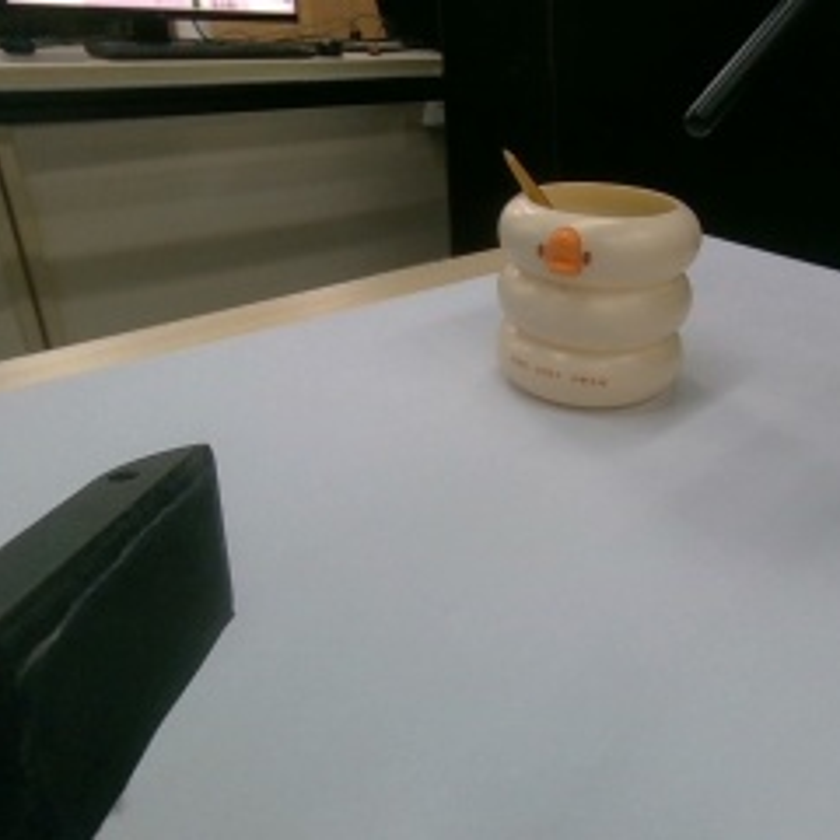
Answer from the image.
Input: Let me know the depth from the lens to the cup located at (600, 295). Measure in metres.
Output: I'd say 0.362 metres.
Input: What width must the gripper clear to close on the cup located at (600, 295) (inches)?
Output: 3.7 inches or so.
